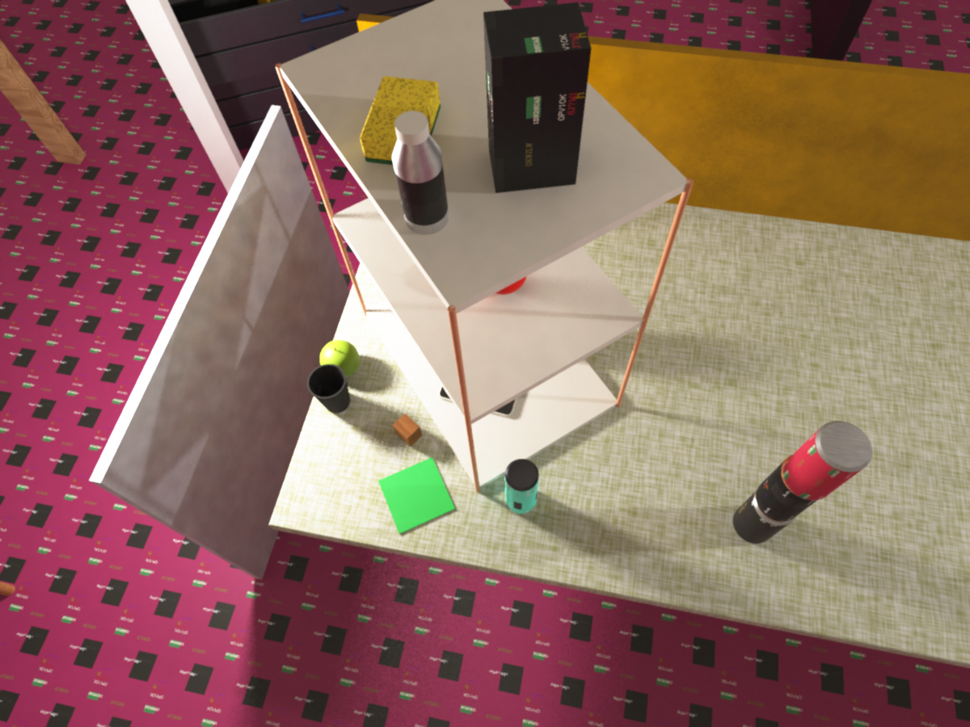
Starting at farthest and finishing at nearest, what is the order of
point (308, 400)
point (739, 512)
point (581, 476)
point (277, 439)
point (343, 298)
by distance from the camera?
point (343, 298) > point (308, 400) > point (277, 439) > point (581, 476) > point (739, 512)

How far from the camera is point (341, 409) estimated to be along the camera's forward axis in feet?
4.14

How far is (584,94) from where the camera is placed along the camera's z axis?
0.64 metres

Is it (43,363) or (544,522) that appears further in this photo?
(43,363)

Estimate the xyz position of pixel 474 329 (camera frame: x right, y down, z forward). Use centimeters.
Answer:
(-1.5, -4.9, 100.0)

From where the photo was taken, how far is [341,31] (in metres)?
2.16

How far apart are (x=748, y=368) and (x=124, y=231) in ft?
6.89

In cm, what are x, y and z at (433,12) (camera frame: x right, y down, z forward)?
(-6.7, -45.9, 89.8)

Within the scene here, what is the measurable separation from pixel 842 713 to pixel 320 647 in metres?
1.25

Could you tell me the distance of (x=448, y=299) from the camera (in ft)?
2.25

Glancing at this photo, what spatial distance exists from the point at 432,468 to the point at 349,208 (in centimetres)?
46.4

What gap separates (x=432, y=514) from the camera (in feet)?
3.85

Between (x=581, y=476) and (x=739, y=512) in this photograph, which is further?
(x=581, y=476)

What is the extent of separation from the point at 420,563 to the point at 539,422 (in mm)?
753

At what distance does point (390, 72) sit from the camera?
847 mm

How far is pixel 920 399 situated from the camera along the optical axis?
4.085 feet

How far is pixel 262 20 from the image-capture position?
2.05 m
